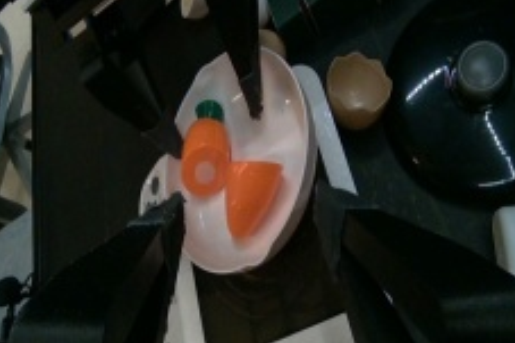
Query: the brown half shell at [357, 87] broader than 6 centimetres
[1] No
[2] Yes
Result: 1
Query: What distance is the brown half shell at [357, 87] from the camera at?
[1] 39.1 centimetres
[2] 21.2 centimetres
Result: 2
